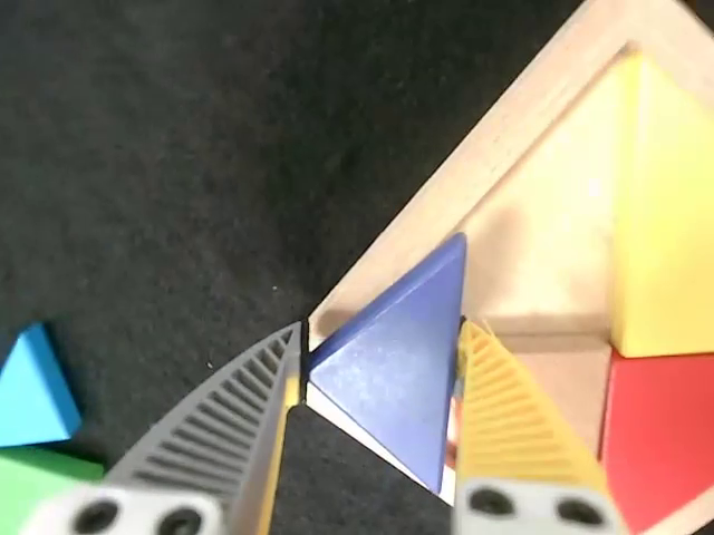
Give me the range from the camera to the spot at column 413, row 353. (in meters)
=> The spot at column 413, row 353 sits about 0.114 m away.
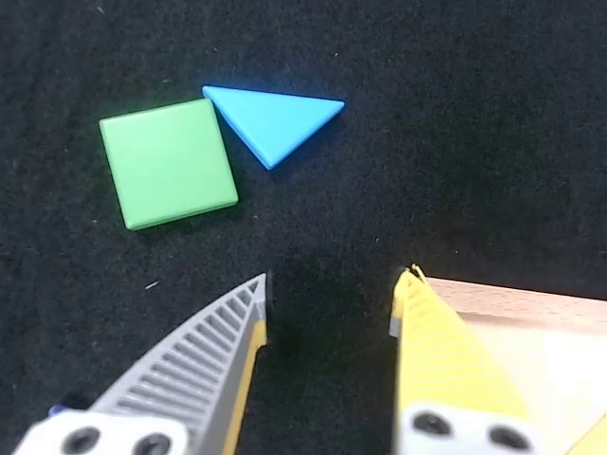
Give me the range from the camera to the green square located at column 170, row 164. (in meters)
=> The green square located at column 170, row 164 sits about 0.140 m away.
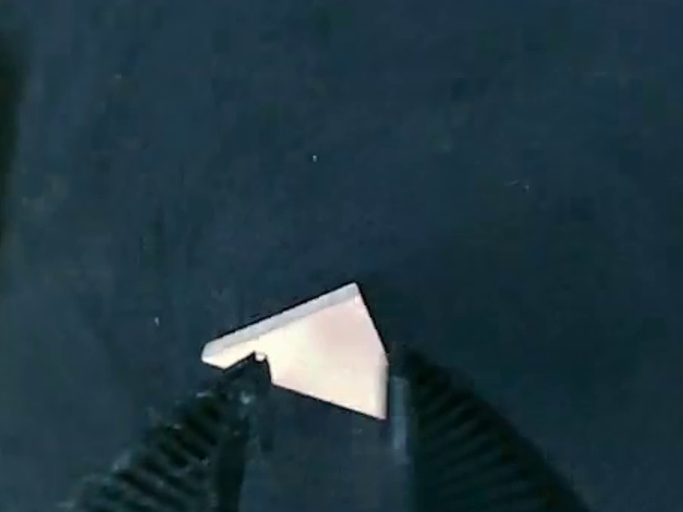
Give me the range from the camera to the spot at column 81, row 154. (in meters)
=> The spot at column 81, row 154 sits about 0.130 m away.
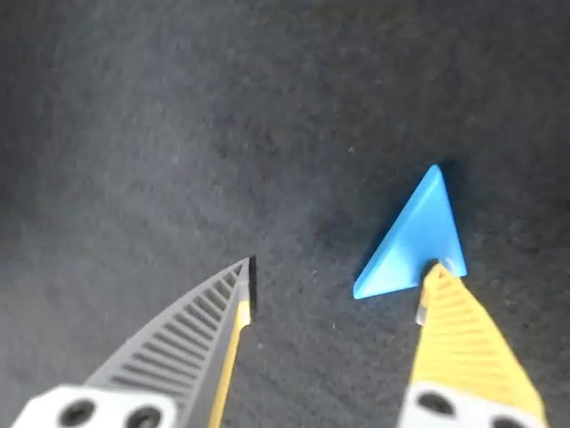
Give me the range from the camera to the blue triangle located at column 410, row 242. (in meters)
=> The blue triangle located at column 410, row 242 sits about 0.117 m away.
